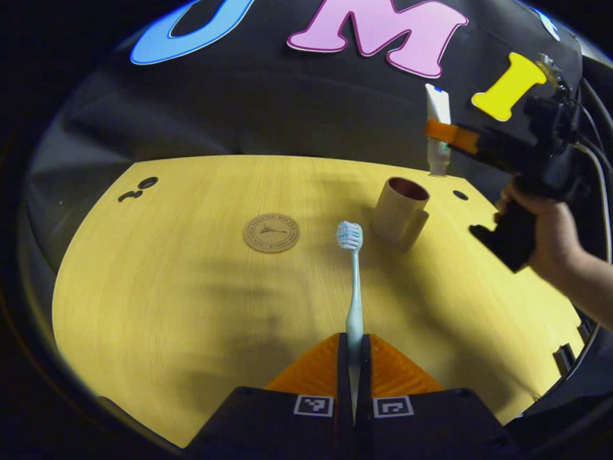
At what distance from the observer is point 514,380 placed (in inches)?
5.58

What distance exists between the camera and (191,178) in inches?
17.83

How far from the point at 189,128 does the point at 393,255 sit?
54.8 centimetres

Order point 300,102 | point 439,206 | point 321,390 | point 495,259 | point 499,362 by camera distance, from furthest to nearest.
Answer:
point 439,206 > point 300,102 > point 495,259 > point 499,362 > point 321,390

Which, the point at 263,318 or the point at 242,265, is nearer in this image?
the point at 263,318

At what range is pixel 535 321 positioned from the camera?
0.218m

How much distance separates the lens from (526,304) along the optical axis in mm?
252

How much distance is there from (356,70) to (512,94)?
47.3 centimetres

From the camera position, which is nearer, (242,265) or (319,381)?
(319,381)

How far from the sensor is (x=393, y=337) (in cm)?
22.6

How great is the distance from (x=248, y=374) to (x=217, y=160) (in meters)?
0.531

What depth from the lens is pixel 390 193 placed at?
0.325 metres

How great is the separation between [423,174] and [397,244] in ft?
1.255

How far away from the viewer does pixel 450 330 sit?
0.752 feet

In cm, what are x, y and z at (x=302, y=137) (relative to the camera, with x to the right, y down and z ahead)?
(-2.1, -25.6, 51.5)

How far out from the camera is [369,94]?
410mm

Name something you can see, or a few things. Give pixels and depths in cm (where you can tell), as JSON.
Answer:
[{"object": "toothpaste", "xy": [438, 106]}, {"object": "wooden counter", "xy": [174, 297], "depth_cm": 24.1}, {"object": "round coaster", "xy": [271, 232], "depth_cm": 35.5}, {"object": "tan cup", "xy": [400, 209], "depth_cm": 32.2}, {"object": "toothbrush", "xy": [353, 283]}]

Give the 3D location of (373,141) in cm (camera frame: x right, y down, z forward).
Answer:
(16.2, -26.3, 52.7)
